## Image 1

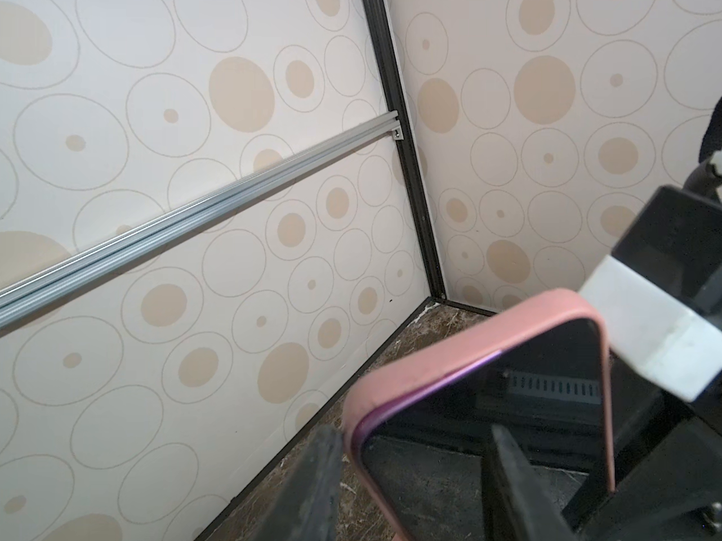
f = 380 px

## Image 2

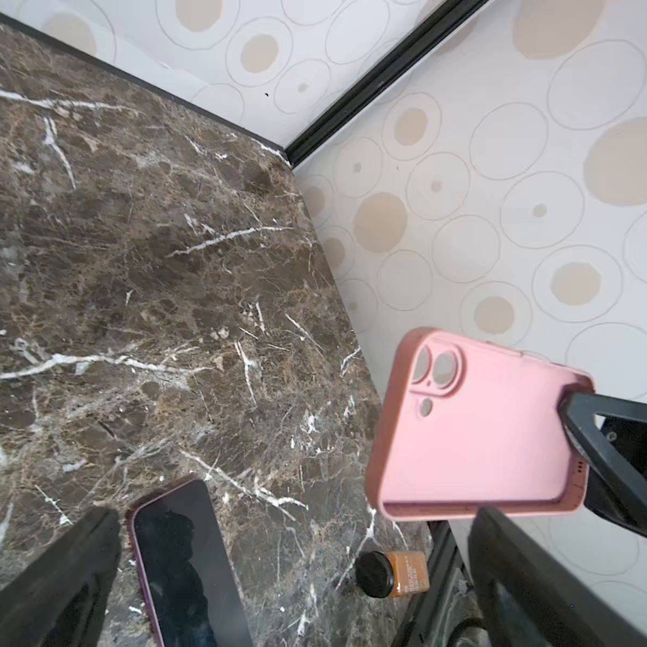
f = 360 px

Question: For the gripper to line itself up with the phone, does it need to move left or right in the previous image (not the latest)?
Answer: right

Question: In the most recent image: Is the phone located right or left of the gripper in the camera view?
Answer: left

